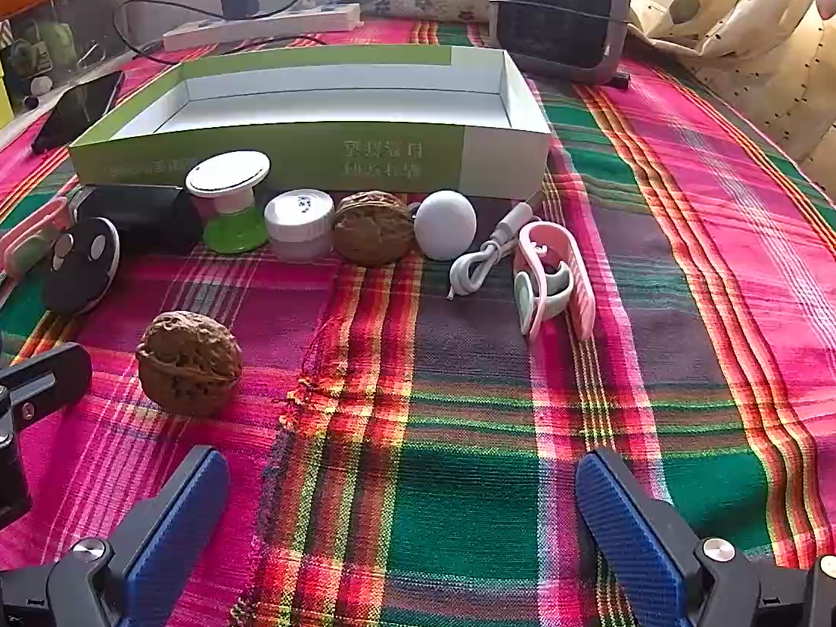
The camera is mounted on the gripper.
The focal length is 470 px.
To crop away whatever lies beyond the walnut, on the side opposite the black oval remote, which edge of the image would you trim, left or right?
right
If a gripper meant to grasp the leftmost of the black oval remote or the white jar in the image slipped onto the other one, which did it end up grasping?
the white jar
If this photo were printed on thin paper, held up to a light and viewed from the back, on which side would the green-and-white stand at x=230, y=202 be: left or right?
right
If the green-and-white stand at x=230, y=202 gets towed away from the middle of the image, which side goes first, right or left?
left
